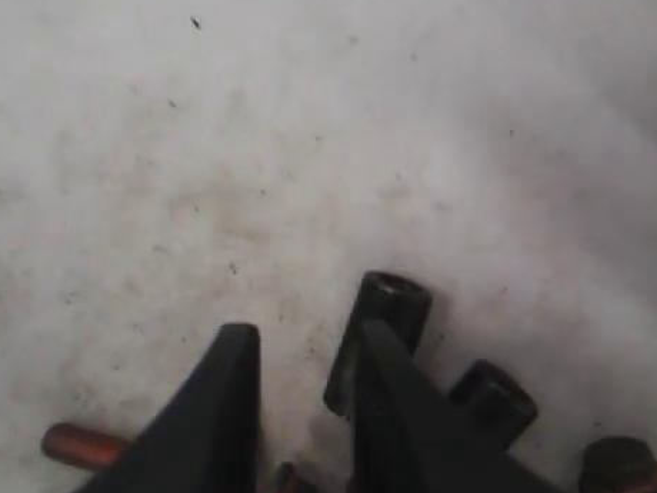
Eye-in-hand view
Prompt: farther from camera: the spot at <563, 240> or the spot at <377, 387>? Reply in plain English.
Response: The spot at <563, 240>, by depth.

Prompt: Depth reading at the spot at <262, 472>? I need it in cm. Reply in plain English.
Response: I'd say 19.0 centimetres.

Prompt: Estimate how far from the lens the spot at <386, 239> is. I need it in cm. Reply in plain English.
Response: Looks like 17.7 centimetres.

Prompt: Depth to the spot at <602, 457>, please. I need it in cm. Reply in plain English.
Response: The camera is 16.7 centimetres from the spot at <602, 457>.

